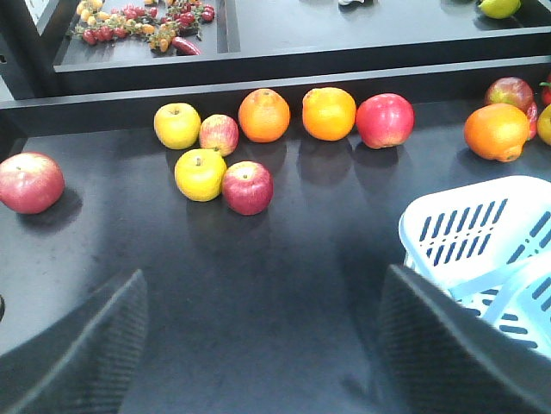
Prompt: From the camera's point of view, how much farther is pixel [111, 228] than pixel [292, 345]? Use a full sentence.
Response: Pixel [111, 228] sits deeper in the scene than pixel [292, 345], by 12.7 cm.

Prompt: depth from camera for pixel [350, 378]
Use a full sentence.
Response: In this image, the depth of pixel [350, 378] is roughly 48.4 cm.

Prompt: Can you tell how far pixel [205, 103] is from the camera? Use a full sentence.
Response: The distance from the camera to pixel [205, 103] is 77.2 cm.

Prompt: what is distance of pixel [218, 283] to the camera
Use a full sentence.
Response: The depth of pixel [218, 283] is 56.9 cm.

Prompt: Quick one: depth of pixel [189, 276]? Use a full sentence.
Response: The distance from the camera to pixel [189, 276] comes out to 57.7 cm.

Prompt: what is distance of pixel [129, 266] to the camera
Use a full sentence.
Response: The image puts pixel [129, 266] at a depth of 59.1 cm.

